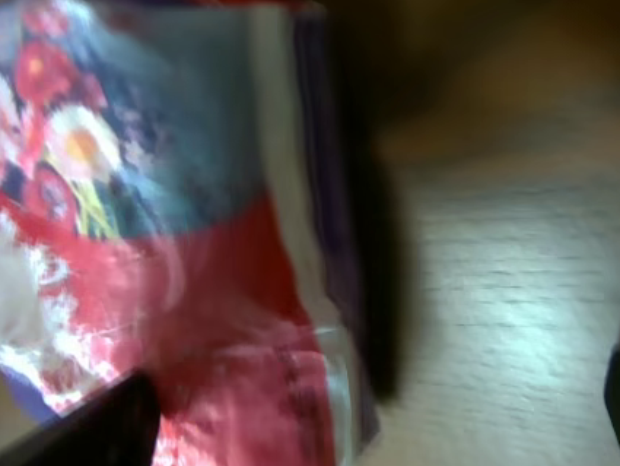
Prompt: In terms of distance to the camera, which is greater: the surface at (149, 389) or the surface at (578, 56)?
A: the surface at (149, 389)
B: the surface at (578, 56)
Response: A

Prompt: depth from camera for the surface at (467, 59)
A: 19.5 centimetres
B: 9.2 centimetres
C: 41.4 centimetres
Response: B

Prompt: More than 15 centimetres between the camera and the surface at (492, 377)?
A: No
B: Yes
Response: A

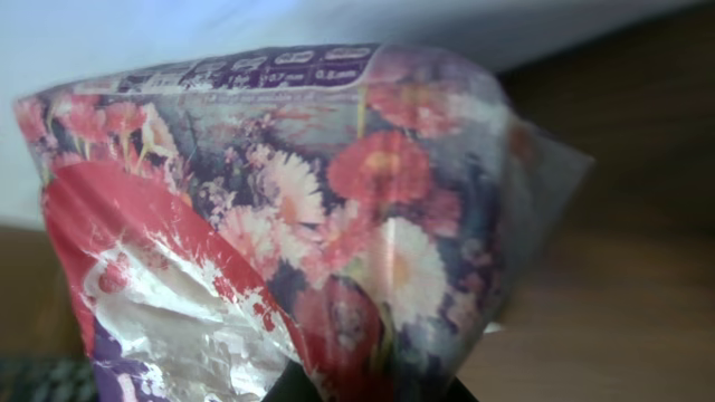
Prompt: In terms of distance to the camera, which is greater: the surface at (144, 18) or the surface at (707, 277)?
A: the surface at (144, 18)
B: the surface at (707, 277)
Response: A

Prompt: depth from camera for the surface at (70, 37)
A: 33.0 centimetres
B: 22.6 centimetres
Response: B

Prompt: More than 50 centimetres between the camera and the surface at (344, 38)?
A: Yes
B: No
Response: B

